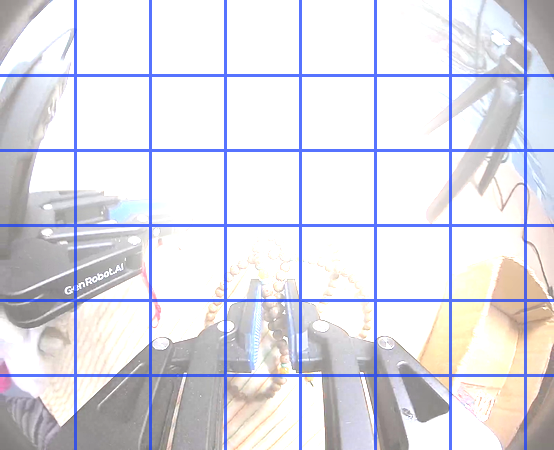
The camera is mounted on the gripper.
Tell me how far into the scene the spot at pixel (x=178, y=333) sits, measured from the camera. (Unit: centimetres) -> ~12.0 centimetres.
